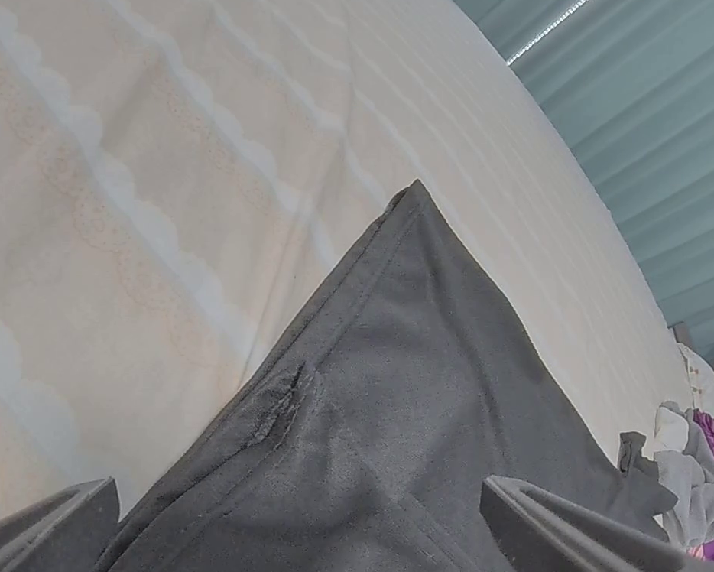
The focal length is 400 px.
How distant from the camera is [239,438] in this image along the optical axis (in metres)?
0.13

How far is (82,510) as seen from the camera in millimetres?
64

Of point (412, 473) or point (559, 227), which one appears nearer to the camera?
point (412, 473)

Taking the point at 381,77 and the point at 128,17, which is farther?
the point at 381,77

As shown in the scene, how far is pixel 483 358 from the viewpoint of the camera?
26.3cm

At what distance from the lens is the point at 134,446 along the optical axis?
0.11 m

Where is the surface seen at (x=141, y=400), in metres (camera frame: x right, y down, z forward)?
(-0.072, 0.039, 0.118)

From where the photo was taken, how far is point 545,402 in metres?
0.30

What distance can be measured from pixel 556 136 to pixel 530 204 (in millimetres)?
640

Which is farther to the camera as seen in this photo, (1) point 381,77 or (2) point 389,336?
(1) point 381,77

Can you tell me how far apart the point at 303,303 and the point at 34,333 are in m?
0.11

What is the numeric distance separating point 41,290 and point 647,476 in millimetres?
648

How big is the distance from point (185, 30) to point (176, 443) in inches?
9.37

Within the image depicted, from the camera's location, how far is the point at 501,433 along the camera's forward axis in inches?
9.70

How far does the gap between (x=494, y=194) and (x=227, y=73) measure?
309mm

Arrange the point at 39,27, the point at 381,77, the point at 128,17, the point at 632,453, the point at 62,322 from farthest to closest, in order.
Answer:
the point at 632,453, the point at 381,77, the point at 128,17, the point at 39,27, the point at 62,322

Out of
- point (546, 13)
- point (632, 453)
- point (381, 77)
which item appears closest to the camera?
point (381, 77)

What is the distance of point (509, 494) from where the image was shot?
0.09 meters

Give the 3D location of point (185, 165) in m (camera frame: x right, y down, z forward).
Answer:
(-0.079, -0.057, 0.170)

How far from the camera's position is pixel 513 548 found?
80mm

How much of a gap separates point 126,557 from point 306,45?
0.35 metres

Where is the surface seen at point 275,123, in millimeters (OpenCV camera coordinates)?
(-47, -98, 225)

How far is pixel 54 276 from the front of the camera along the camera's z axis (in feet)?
0.37
